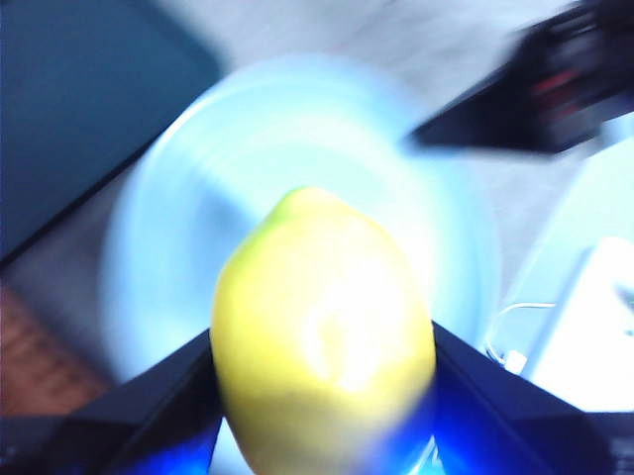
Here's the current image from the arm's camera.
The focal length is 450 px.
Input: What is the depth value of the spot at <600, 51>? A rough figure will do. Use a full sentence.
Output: Along the camera's viewing axis, the spot at <600, 51> is 20 centimetres out.
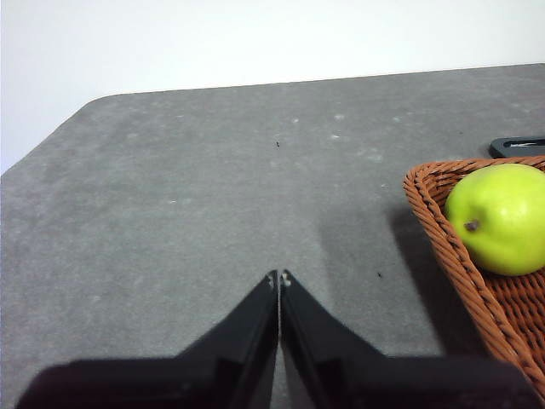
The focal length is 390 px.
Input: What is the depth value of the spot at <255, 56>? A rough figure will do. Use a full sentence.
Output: Along the camera's viewing axis, the spot at <255, 56> is 71 centimetres out.
